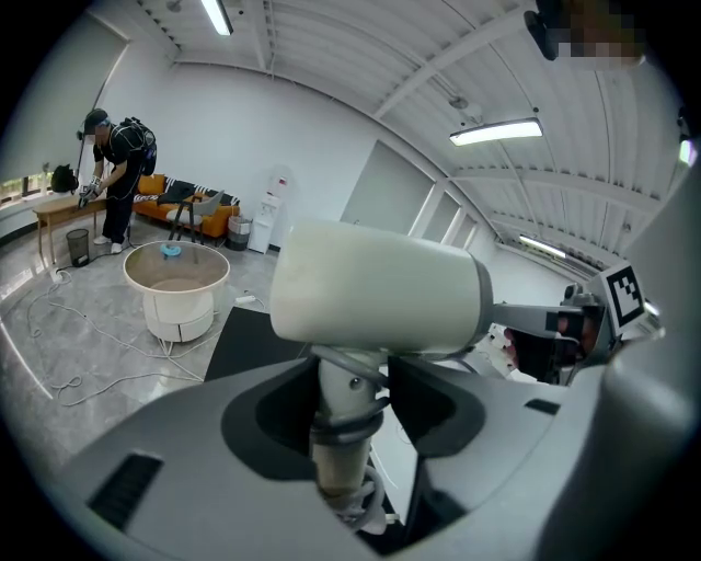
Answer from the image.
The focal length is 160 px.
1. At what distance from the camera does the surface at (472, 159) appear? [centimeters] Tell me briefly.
The surface at (472, 159) appears at a camera distance of 195.3 cm.
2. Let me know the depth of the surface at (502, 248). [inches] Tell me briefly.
The surface at (502, 248) appears at a camera distance of 148.4 in.
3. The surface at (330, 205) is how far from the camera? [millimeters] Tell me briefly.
The distance from the camera to the surface at (330, 205) is 2468 mm.
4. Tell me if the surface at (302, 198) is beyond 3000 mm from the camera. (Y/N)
N
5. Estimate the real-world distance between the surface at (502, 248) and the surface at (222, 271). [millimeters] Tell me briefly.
From the surface at (502, 248) to the surface at (222, 271) it is 6001 mm.
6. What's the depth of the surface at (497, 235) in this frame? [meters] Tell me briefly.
The surface at (497, 235) is at a depth of 3.708 m.
